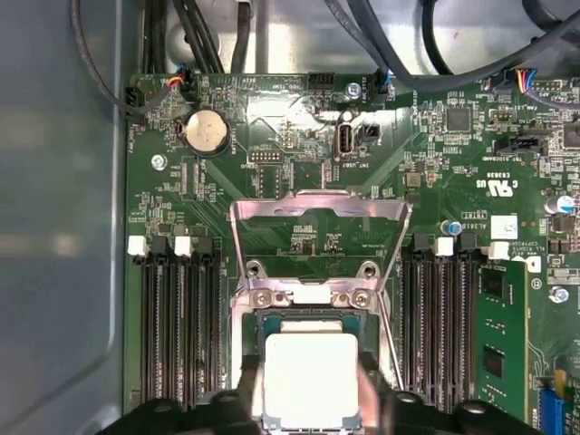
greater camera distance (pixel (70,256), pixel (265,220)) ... Pixel (265,220)
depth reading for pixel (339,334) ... 17 cm
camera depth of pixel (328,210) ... 17 cm
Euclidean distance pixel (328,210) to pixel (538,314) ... 11 cm
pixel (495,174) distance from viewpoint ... 17 cm
